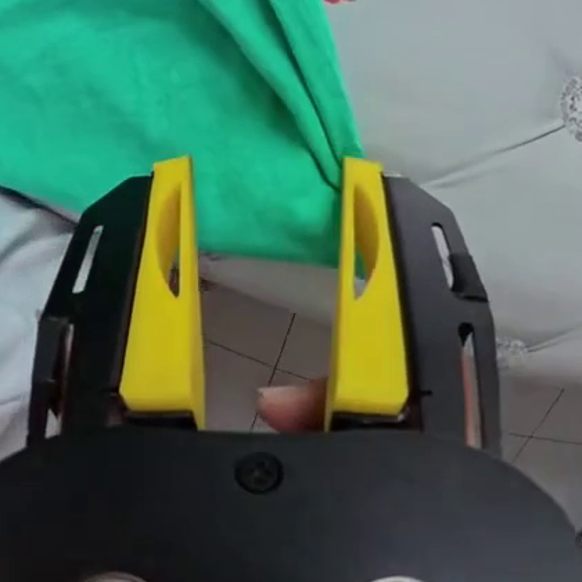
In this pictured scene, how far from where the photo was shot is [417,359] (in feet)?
0.24

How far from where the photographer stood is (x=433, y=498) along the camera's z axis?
5.3 cm

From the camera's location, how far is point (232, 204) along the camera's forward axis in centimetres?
17.2

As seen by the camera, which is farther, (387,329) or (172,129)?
(172,129)

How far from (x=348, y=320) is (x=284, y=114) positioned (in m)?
0.11

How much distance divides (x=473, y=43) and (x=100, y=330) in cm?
18.2

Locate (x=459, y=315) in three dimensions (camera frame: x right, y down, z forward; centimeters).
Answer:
(3.5, 0.6, 8.0)

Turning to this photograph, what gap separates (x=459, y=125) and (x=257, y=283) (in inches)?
5.10

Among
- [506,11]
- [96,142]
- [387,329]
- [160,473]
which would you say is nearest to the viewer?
[160,473]

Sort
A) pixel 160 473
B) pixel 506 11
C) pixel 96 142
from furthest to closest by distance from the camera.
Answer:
pixel 96 142
pixel 506 11
pixel 160 473

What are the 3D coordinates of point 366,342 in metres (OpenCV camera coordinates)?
(0.014, 0.010, 0.075)

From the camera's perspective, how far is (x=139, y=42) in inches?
6.21

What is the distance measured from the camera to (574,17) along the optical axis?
0.13 meters

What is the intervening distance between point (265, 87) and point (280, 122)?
1.8 centimetres

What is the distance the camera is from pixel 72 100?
0.568 ft

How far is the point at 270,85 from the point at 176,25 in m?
0.07

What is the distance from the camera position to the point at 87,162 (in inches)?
7.21

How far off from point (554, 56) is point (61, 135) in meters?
0.26

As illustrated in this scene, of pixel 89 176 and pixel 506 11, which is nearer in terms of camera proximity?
pixel 506 11

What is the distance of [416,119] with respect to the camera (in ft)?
0.52

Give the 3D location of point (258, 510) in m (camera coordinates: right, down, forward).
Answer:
(-0.004, 0.030, 0.051)

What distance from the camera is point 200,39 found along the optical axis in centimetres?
15.3

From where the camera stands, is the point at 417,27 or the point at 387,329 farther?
the point at 417,27
